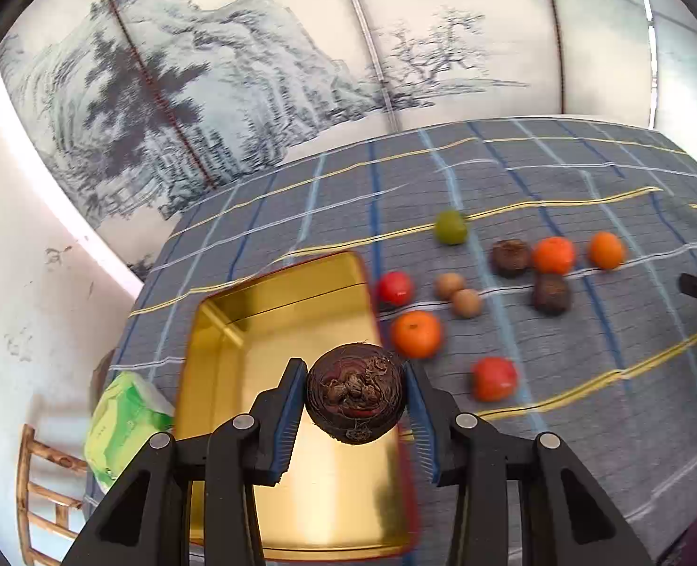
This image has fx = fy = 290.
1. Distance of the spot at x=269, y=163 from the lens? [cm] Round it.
68 centimeters
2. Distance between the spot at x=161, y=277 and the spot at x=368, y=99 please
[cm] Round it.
59 centimeters
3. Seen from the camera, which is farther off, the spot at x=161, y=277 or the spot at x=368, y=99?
the spot at x=368, y=99
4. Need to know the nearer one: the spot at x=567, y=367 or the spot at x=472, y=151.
the spot at x=567, y=367
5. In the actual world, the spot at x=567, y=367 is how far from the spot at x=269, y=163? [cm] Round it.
74 centimeters
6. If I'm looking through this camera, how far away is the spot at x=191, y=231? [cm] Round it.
54 centimeters
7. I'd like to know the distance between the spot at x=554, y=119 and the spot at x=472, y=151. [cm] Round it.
30 centimeters
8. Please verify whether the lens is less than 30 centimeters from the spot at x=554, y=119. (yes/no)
no
